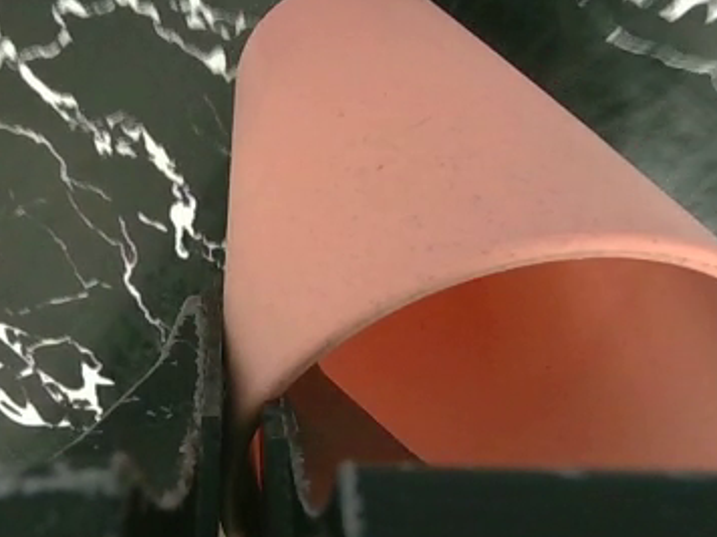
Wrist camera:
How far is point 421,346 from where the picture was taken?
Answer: About 175 mm.
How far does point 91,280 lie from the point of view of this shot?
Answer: Looks like 293 mm.
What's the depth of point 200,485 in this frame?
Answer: 84 mm or so.
